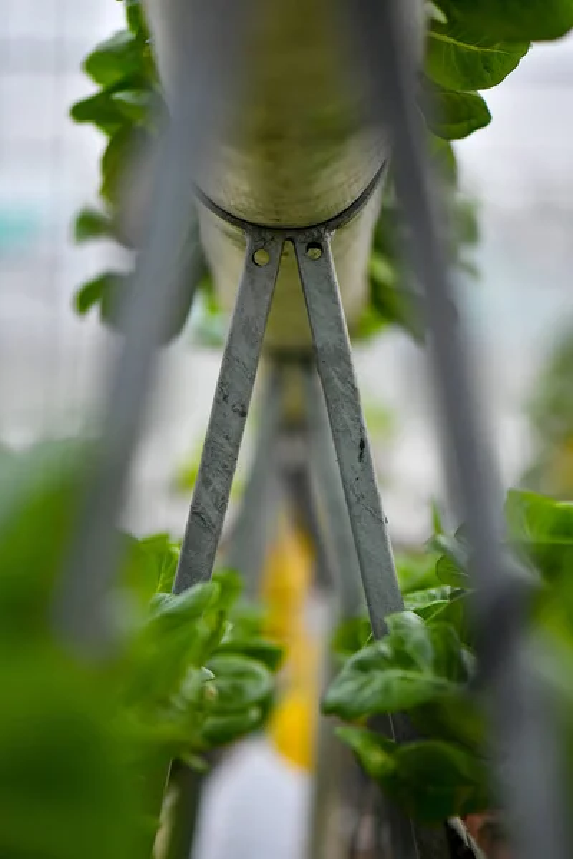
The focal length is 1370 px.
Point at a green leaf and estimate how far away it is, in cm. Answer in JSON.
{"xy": [423, 775], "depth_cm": 86.2}
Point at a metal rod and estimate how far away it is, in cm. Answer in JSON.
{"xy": [348, 428], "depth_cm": 98.7}
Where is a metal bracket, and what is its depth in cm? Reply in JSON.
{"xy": [334, 401], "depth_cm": 99.0}
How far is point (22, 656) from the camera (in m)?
0.659
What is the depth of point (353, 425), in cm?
99.0
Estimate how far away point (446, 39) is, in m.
1.005
